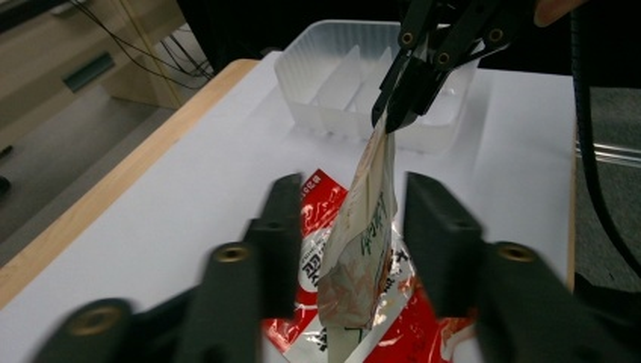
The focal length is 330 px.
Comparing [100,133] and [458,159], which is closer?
[458,159]

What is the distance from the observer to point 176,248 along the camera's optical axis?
360 millimetres

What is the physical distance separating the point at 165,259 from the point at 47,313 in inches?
4.87

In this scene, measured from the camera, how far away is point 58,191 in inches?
55.58

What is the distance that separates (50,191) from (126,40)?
735 millimetres

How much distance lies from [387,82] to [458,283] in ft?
0.426

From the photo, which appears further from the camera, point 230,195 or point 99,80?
point 99,80

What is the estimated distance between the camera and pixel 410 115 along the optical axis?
0.578 feet

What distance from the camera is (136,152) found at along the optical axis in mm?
520

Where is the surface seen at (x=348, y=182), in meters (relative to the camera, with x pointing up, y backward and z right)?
(-0.001, -0.382, 0.032)

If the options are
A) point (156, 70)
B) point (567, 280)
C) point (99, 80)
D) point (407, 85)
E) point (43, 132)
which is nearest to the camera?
point (407, 85)

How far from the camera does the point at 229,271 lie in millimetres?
64

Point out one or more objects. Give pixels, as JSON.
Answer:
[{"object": "sachet", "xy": [363, 250]}]

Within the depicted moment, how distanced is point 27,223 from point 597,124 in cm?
225.1

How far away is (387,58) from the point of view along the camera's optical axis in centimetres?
46.1

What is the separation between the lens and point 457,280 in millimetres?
75

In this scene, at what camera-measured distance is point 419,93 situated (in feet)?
0.554

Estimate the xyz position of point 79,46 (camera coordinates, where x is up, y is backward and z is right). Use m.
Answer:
(0.511, -1.229, -0.913)
